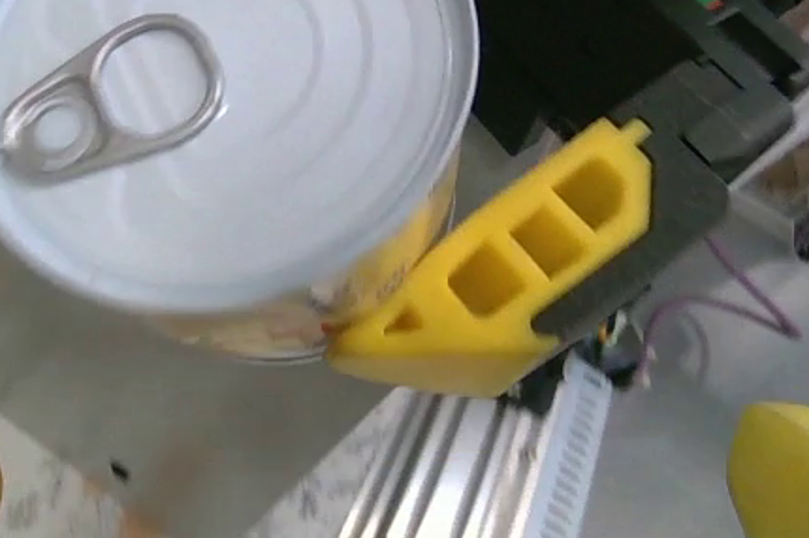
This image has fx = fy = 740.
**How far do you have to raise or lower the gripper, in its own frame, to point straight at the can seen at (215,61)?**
4.1 centimetres up

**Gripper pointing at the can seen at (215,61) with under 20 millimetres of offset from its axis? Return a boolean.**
False

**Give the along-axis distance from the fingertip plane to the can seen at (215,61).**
3.2 centimetres

